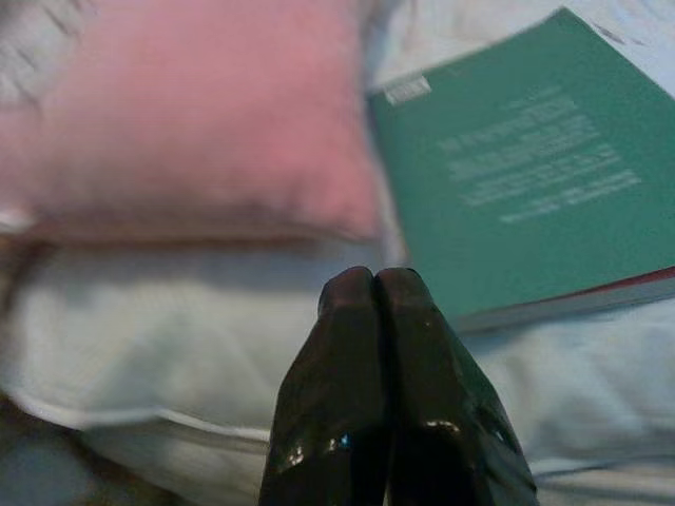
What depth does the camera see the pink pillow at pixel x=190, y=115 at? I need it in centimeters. The depth is 22.8cm.
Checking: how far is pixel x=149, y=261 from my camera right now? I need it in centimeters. 29.3cm, roughly.
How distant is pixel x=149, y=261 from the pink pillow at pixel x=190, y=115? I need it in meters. About 0.114m.
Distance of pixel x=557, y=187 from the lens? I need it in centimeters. About 25.3cm.
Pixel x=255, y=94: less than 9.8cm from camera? no
